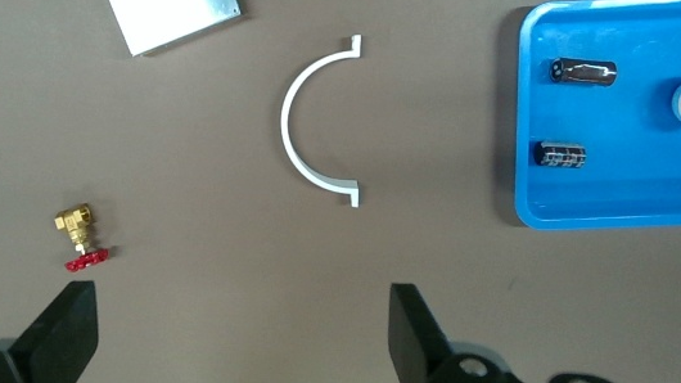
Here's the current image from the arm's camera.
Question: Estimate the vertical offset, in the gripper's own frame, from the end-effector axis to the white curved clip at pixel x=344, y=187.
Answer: down: 5.0 centimetres

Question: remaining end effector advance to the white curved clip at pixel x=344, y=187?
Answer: 41.8 centimetres

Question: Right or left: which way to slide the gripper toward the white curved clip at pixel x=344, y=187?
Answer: right

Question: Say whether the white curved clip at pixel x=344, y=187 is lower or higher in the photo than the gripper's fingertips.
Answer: higher

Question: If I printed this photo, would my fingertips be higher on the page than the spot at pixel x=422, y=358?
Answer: yes

